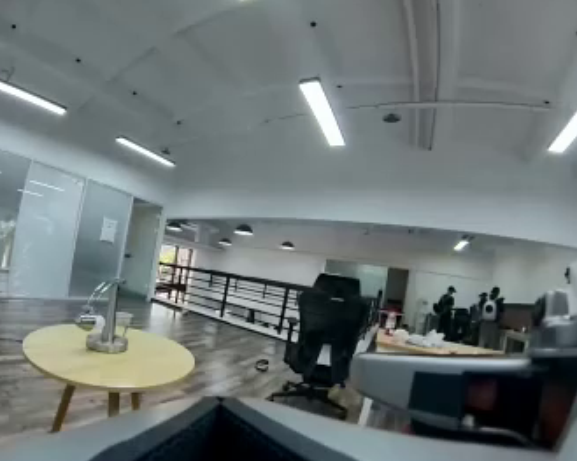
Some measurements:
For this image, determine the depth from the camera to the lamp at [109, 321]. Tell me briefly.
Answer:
Looks like 2.4 feet.
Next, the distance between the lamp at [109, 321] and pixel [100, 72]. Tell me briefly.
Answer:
Close to 14.6 feet.
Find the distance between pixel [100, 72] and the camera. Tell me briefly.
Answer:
Looks like 10.7 feet.
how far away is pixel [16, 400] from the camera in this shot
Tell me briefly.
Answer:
2.8 feet, roughly.
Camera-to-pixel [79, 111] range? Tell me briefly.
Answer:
Its depth is about 12.9 feet.
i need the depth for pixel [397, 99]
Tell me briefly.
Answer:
That's 11.8 feet.
